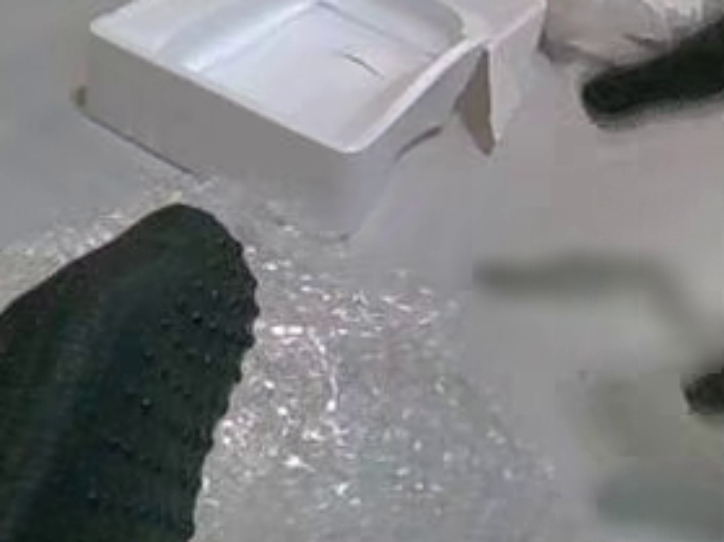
Seen from the camera, which is farther off, the wrap seen at (395, 501) or point (151, 99)?
Options: the wrap seen at (395, 501) | point (151, 99)
point (151, 99)
what is distance of point (333, 50) to the camera
Options: 60.2 centimetres | 143.5 centimetres | 92.9 centimetres | 39.0 centimetres
39.0 centimetres
Find the depth of point (533, 136).
Options: 17.0 centimetres | 7.8 centimetres | 80.5 centimetres | 37.0 centimetres
37.0 centimetres
Is point (559, 486) in excess of 10 centimetres from the lens?
Options: Yes | No
Yes
Please tell me whether point (592, 84) or point (554, 53) is farther from the camera.
Options: point (592, 84) | point (554, 53)
point (554, 53)
please estimate depth for point (424, 180)
Options: 86.0 centimetres | 21.6 centimetres | 34.2 centimetres | 54.2 centimetres
34.2 centimetres
How far is the wrap seen at (395, 501) located from point (333, 50)?
Options: 9.4 centimetres | 19.8 centimetres | 4.4 centimetres | 2.1 centimetres
19.8 centimetres
